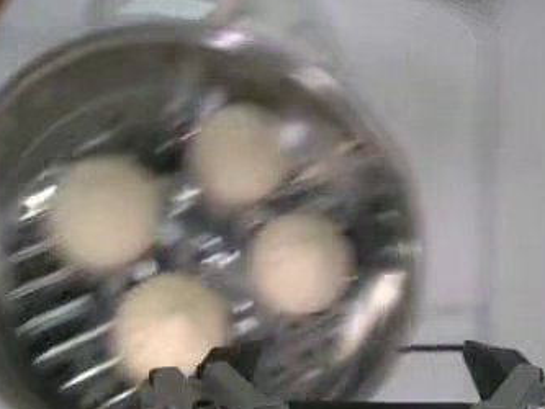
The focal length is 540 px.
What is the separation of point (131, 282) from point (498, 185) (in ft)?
1.54

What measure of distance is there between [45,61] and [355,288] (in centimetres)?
25.9

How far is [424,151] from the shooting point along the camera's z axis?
2.213ft

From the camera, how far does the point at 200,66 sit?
0.44 metres

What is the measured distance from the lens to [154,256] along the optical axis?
16.50 inches

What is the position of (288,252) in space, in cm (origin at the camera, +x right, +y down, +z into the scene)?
(1.3, 3.4, 38.1)

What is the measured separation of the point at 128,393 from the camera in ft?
1.23

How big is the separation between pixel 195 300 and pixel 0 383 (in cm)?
11.7

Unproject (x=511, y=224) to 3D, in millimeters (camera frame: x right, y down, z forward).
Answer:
(283, 24, 604)

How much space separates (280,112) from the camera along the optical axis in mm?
446

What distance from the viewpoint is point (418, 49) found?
0.74 metres

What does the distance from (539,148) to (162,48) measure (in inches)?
17.03

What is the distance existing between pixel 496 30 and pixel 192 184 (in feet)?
1.87

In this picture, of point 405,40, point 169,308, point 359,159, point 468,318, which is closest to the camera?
point 169,308

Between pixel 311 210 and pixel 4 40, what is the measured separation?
0.41 metres

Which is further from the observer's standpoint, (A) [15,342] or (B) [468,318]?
(B) [468,318]

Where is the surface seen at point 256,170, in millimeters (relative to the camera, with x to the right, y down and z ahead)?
(-11, -25, 408)

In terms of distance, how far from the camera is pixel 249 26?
26.33 inches

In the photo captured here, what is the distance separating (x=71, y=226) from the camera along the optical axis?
39.2cm

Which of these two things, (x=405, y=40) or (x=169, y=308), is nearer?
(x=169, y=308)

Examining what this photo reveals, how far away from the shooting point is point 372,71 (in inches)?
27.59

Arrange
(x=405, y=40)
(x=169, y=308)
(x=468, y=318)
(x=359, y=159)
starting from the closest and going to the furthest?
(x=169, y=308) → (x=359, y=159) → (x=468, y=318) → (x=405, y=40)

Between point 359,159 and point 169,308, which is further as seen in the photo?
point 359,159
